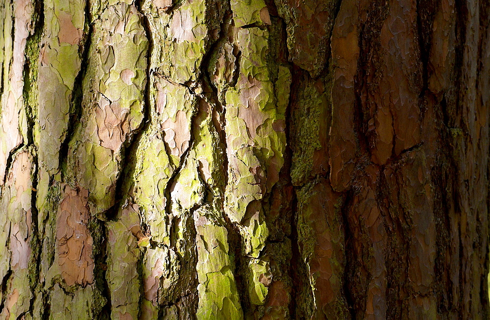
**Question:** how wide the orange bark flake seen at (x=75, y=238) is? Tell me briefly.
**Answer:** 1.6 in or so.

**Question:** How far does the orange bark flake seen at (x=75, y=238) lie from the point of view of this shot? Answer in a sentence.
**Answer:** It's 25.2 in away.

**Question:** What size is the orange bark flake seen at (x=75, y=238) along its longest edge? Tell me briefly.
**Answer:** Best guess, 4.3 in.

